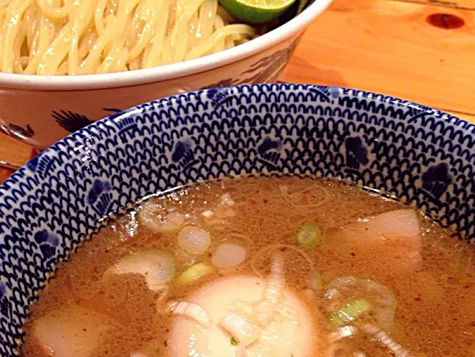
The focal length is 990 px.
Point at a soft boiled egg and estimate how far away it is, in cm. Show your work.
Position in the image: (242, 346)
Edge pixels: (168, 343), (313, 349)
Size in the image = √((313 - 168)² + (349 - 343)²) = 145 px
Physical size ≈ 4.9 cm
Depth = focal length · physical size / size in the image = 990 · 4.9 / 145 = 33.5 cm
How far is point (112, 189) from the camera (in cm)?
36.2
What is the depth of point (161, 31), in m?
0.460
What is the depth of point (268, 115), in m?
0.365
